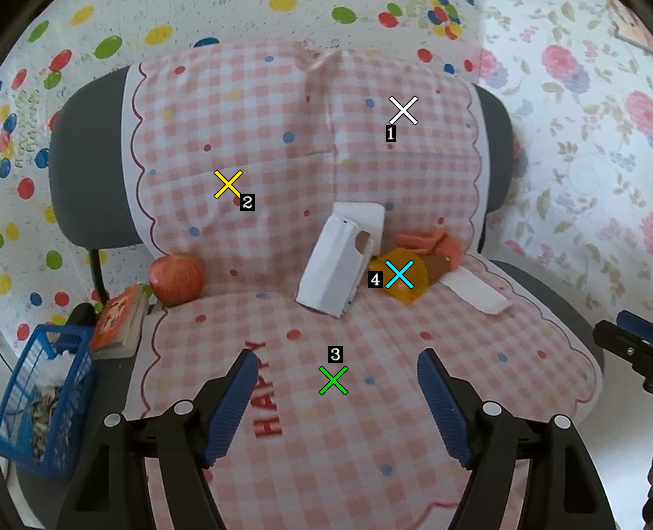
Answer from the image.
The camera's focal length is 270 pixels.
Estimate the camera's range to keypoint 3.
22.4 cm
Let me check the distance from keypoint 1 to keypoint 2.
27.5 cm
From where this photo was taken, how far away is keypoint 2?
31.0 cm
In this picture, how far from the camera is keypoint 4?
35.6 cm
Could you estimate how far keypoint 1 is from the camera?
35.0 cm
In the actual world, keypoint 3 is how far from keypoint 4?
18.5 cm
